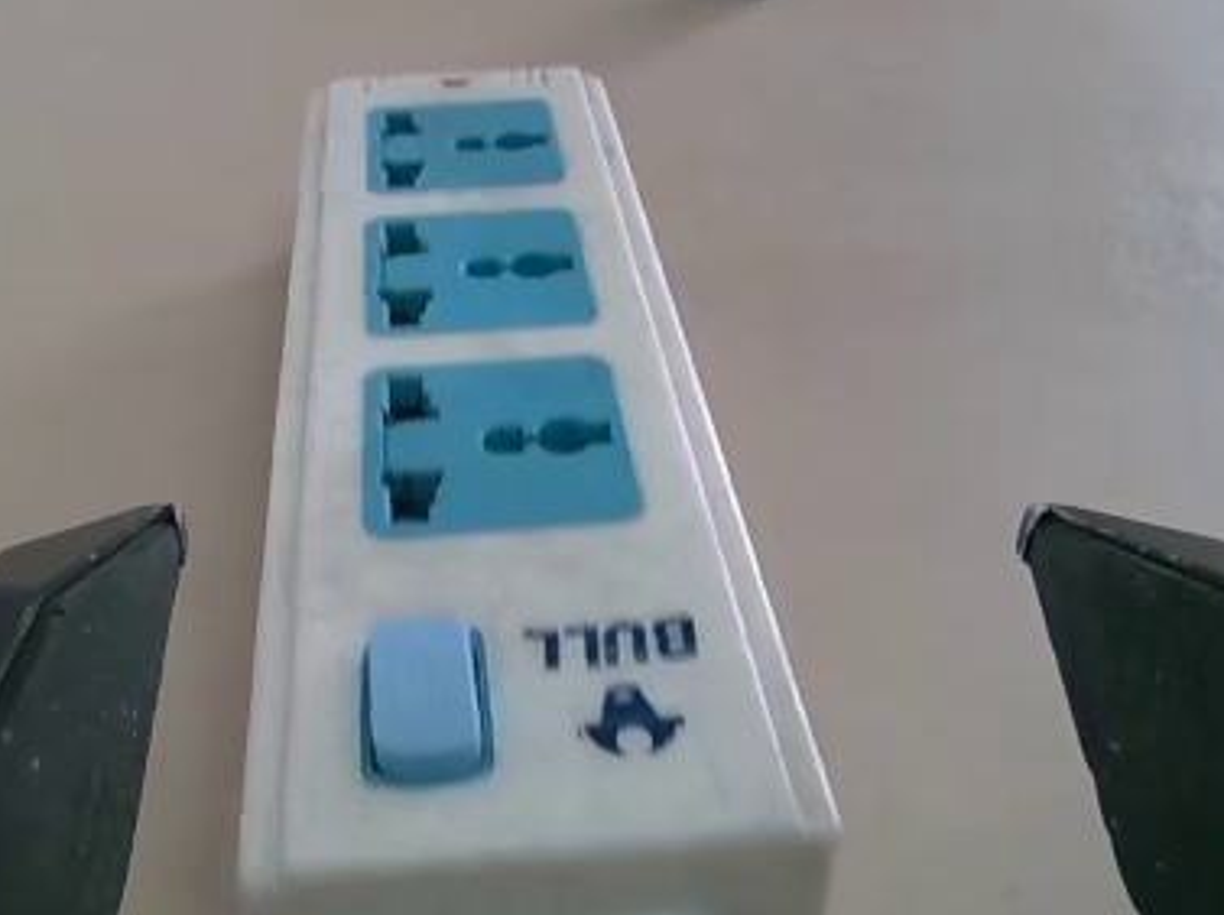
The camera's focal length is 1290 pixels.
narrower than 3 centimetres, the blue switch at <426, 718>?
yes
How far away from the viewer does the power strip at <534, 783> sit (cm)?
11.3 centimetres
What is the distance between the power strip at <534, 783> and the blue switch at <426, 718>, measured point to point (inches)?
0.4 inches
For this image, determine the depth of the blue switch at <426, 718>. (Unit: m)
0.116 metres
